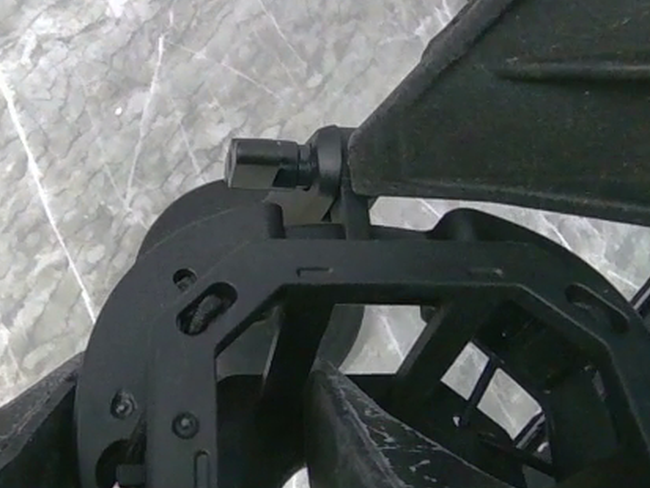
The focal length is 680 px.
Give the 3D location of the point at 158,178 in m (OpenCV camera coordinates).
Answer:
(-0.083, -0.032, 0.329)

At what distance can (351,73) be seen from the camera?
1.196 feet

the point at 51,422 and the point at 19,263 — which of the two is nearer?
the point at 51,422

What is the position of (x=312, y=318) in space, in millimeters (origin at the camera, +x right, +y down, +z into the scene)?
(-3, 13, 120)

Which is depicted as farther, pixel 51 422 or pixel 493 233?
pixel 493 233

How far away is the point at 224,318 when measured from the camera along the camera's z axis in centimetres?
10.3

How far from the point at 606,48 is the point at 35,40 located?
29.8 centimetres

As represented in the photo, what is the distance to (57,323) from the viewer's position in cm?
30.3

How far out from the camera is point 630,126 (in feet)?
0.393

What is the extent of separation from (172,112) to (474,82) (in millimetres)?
241

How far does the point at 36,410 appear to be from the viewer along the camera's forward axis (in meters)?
0.100

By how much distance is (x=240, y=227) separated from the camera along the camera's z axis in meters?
0.122

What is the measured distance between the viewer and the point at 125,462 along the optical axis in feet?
0.318

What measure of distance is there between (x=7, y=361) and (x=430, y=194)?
23.6cm

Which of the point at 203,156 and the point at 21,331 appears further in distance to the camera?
the point at 203,156

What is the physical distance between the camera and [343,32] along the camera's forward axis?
1.212 feet

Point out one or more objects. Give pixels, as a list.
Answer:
- black shock-mount ring (384, 277)

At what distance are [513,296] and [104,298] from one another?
0.232 meters
